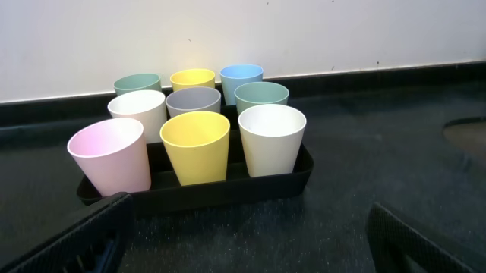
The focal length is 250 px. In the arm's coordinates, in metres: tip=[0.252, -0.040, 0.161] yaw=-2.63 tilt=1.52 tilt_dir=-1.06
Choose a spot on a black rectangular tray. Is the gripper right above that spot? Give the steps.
Black rectangular tray: pixel (227, 189)
Going straight down, the gripper lands: below the image
Error right in the image: about -0.024 m
Error up in the image: about 0.134 m
Image right, in the arm's axes = (cos(yaw), sin(yaw)) = (cos(-2.63), sin(-2.63)) = (-0.872, -0.490)
Image up, in the arm's axes = (-sin(yaw), cos(yaw)) = (0.490, -0.872)
Move = error right * image right + error up * image up = -0.024 * (-0.872, -0.490) + 0.134 * (0.490, -0.872) = (0.087, -0.105) m
New position = tip + move = (0.252, -0.040) + (0.087, -0.105) = (0.339, -0.145) m
Length of the move = sqrt(0.087^2 + (-0.105)^2) = 0.136 m
Lined up (within 0.02 m)? 0.136 >= 0.02, so no
